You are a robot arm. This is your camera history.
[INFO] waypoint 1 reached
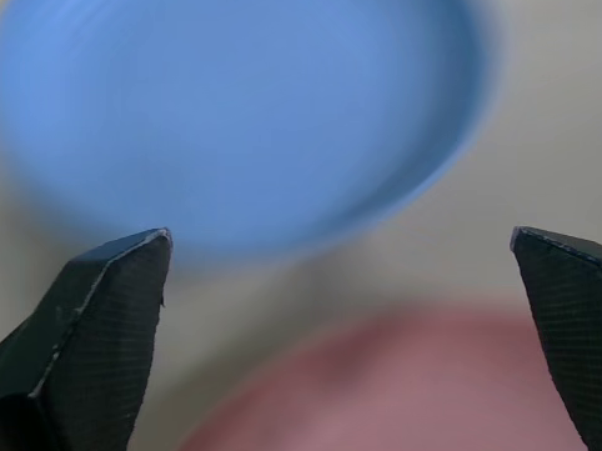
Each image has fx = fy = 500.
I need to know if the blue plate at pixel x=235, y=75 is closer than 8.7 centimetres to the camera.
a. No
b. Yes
a.

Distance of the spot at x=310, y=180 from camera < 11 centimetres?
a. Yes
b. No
b.

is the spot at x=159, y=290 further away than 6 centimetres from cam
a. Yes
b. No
a.

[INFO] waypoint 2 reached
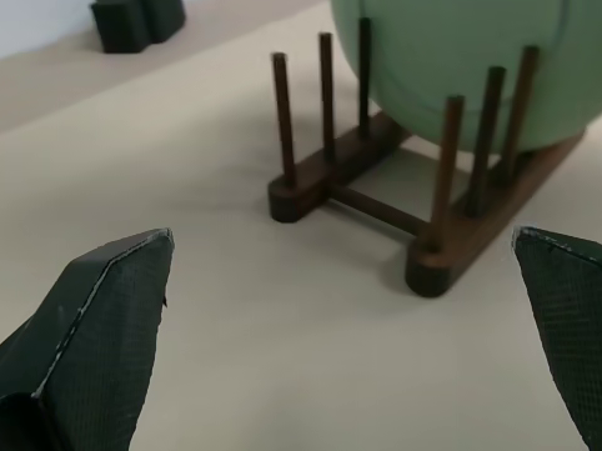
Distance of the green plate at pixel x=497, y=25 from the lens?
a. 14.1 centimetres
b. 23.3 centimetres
b.

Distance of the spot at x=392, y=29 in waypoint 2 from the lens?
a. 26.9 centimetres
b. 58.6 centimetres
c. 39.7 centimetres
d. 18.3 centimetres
a.

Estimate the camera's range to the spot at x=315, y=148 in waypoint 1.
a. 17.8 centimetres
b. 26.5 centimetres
a.

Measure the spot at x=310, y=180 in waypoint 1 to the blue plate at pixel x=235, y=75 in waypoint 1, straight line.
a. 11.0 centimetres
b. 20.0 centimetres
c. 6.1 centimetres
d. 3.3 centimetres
c.

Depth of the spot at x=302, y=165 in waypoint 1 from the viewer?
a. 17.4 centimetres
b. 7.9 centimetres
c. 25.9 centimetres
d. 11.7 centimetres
a.

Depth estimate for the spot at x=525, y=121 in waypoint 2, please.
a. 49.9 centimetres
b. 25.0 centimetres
b.

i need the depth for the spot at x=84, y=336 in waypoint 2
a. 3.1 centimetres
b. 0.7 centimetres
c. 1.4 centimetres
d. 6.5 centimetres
d.

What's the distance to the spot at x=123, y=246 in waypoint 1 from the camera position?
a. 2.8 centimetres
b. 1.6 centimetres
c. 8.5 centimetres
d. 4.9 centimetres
c.

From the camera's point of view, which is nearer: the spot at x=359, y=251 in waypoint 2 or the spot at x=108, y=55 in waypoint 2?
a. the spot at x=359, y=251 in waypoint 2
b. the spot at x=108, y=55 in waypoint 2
a.

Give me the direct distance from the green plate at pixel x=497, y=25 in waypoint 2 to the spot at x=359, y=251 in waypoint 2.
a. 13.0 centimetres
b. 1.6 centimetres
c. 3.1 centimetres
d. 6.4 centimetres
a.

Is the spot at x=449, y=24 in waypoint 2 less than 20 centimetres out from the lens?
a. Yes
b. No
b.

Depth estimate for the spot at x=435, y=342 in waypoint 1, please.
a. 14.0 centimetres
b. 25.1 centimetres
a.

